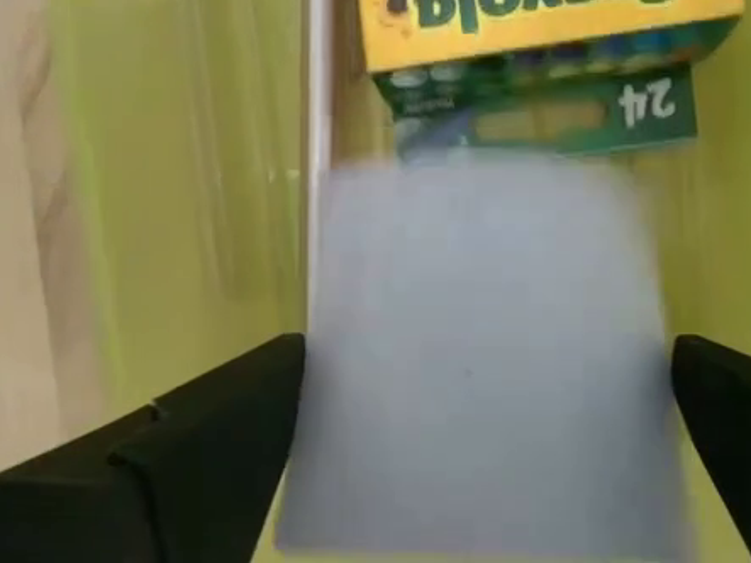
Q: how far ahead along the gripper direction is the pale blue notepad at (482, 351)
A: 1.2 centimetres
